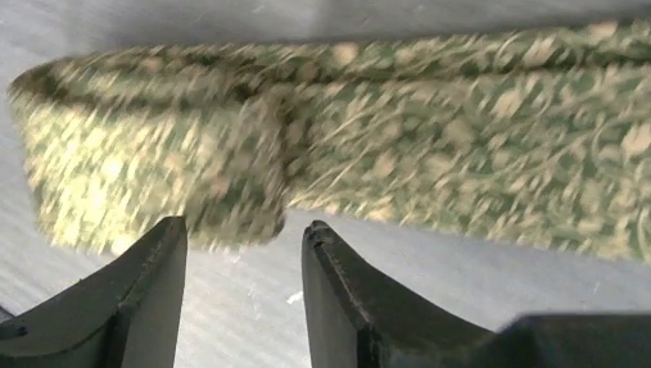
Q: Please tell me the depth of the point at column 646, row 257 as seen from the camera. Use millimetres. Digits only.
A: 146
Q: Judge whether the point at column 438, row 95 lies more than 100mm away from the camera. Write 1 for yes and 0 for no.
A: 1
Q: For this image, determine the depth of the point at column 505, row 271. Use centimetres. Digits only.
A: 17.0
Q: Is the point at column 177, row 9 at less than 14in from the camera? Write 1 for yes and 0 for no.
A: 1
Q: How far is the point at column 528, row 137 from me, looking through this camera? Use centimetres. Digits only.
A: 13.8
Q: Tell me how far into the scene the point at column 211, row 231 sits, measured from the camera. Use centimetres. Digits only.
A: 15.2
